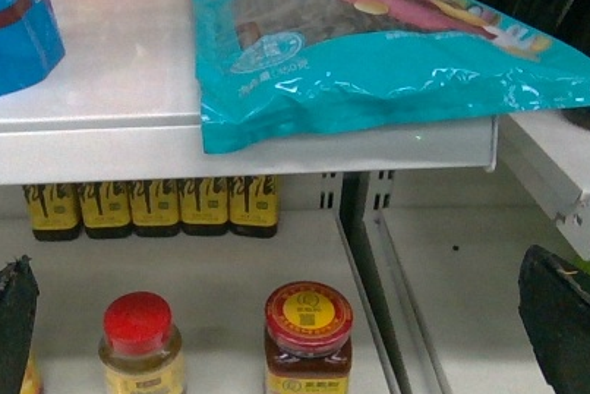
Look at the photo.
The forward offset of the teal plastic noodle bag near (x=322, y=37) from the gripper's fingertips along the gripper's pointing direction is 0.233 m.
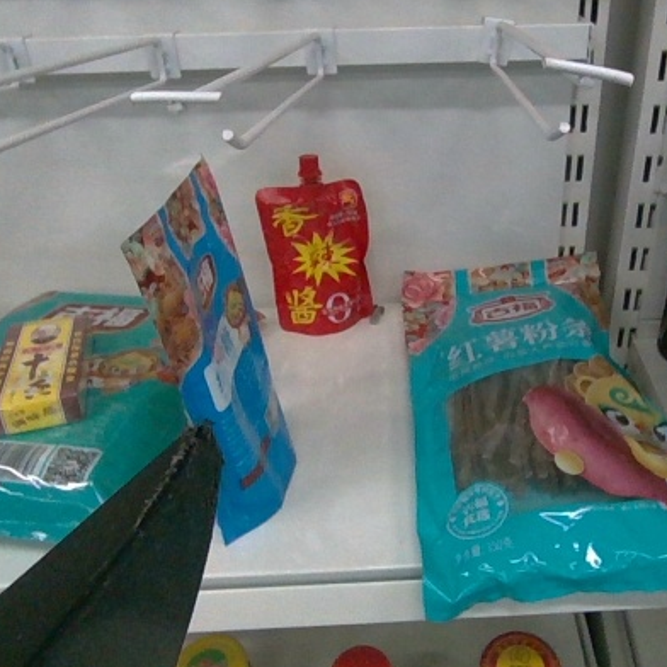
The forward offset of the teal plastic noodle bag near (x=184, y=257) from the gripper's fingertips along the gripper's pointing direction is 0.281 m.
